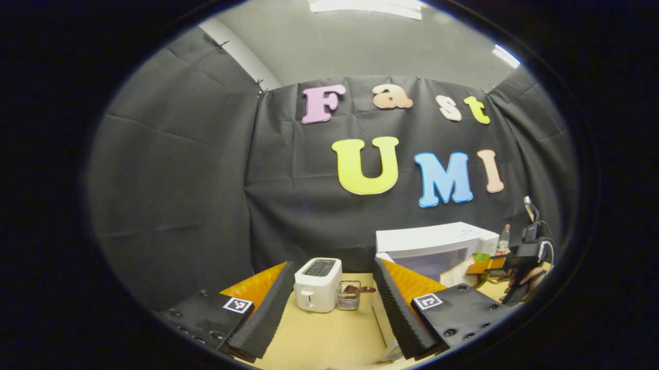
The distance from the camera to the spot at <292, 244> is 79.5 centimeters.
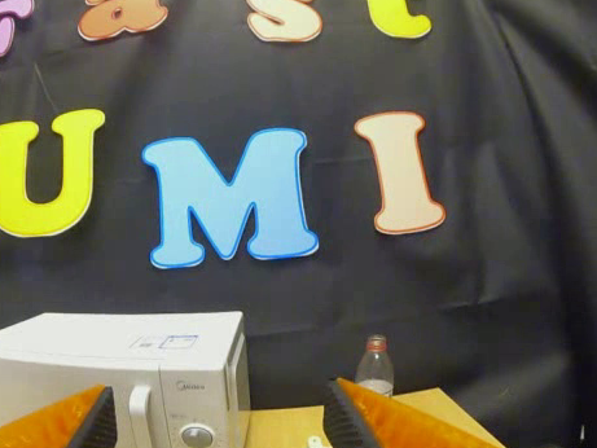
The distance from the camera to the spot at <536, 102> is 79.7 centimeters.
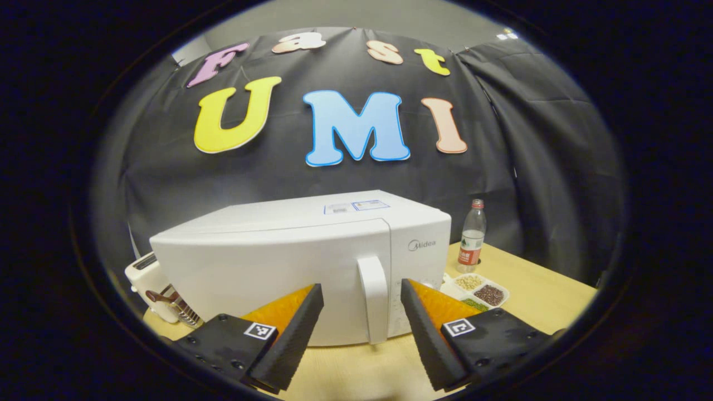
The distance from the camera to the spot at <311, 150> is 51.9 centimeters.
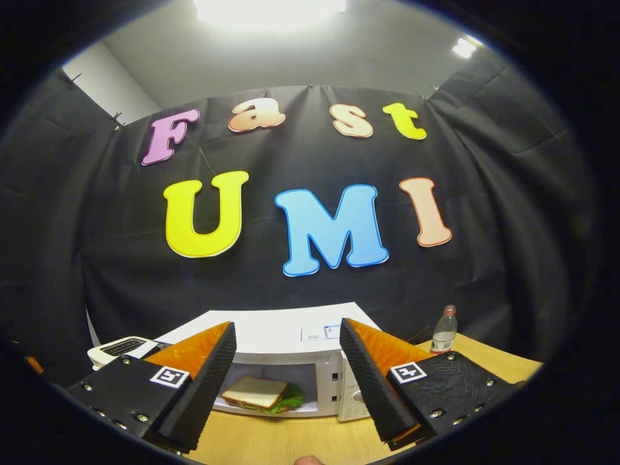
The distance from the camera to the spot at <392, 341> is 10.6 centimeters.
